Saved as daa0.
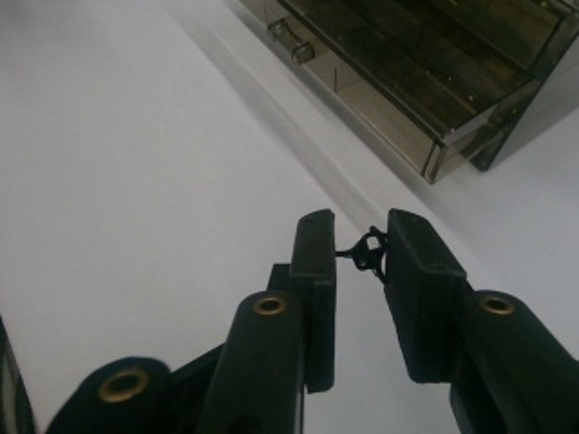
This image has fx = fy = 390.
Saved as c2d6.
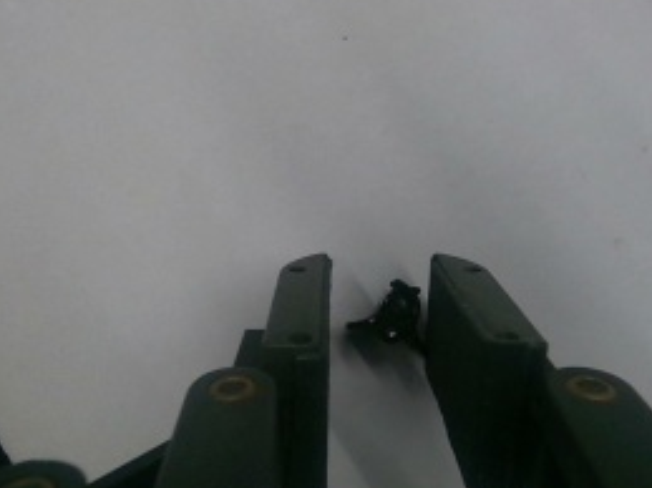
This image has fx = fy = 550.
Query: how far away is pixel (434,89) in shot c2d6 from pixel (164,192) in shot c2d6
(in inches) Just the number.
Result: 2.5
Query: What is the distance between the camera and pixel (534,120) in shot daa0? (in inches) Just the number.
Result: 8.5
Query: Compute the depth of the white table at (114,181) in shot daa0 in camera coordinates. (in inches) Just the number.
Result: 9.3
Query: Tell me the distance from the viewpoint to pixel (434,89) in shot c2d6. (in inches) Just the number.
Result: 4.9
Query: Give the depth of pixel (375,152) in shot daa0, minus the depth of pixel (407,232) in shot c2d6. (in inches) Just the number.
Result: 5.1
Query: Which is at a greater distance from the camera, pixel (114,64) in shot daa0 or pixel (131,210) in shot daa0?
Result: pixel (114,64) in shot daa0
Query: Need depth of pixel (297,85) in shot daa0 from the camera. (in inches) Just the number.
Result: 10.9
